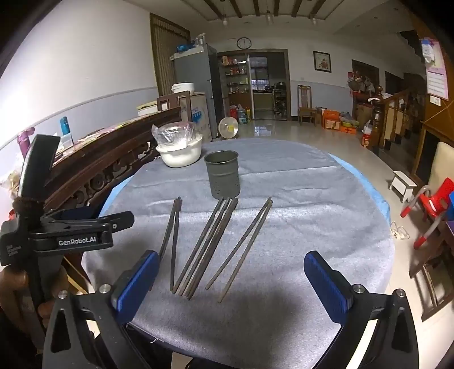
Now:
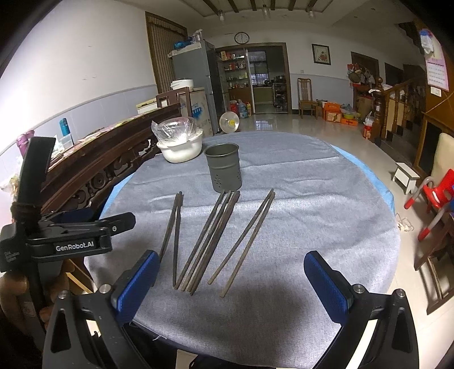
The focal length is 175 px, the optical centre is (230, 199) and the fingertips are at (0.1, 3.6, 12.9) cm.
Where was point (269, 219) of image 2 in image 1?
[266, 227]
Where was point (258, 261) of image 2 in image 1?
[254, 268]
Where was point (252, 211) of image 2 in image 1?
[250, 219]
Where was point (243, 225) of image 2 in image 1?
[240, 232]
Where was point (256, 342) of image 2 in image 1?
[252, 347]
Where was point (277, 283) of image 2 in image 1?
[273, 290]
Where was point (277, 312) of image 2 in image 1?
[272, 318]
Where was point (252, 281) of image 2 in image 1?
[249, 287]
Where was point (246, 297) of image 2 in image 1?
[242, 302]
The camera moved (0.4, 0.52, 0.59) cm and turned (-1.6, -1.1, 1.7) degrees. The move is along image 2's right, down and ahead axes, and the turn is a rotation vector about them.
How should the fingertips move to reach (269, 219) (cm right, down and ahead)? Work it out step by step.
Same point in image 1: (266, 227)
Lens distortion: small
With the camera's turn undone = (266, 227) rotated by (1.6, 1.1, -1.7) degrees = (270, 221)
Parallax in y = 221 − 219 = 2 px, too small to triangulate
Depth ≈ 34.0 cm
Right of the camera ≈ 7.8 cm
Down from the camera ≈ 3.9 cm
From the fingertips = (right, down, depth) − fingertips = (7.8, 3.9, 34.0) − (0.1, 3.6, 12.9) = (7.7, 0.3, 21.1) cm
Between the fingers? no
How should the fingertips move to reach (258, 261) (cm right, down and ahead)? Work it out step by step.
Same point in image 1: (254, 268)
Lens distortion: small
With the camera's turn undone = (254, 268) rotated by (1.6, 1.1, -1.7) degrees = (259, 262)
Parallax in x = 259 − 258 = 1 px, too small to triangulate
Depth ≈ 26.7 cm
Right of the camera ≈ 4.5 cm
Down from the camera ≈ 10.1 cm
From the fingertips = (right, down, depth) − fingertips = (4.5, 10.1, 26.7) − (0.1, 3.6, 12.9) = (4.4, 6.5, 13.8) cm
Between the fingers? no
